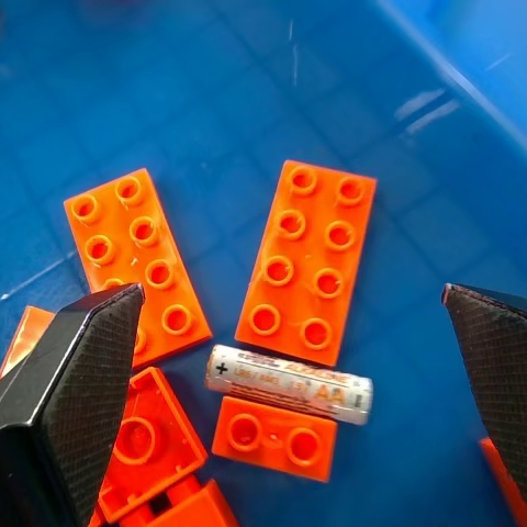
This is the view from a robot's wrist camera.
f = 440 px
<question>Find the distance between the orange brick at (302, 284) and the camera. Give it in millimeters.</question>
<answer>136 mm</answer>
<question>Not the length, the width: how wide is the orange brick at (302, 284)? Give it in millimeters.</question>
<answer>31 mm</answer>
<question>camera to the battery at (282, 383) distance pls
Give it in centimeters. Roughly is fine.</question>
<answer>12 cm</answer>
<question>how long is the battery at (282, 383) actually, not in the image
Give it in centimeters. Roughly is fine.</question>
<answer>5 cm</answer>
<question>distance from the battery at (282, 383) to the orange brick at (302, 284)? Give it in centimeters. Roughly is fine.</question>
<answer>3 cm</answer>
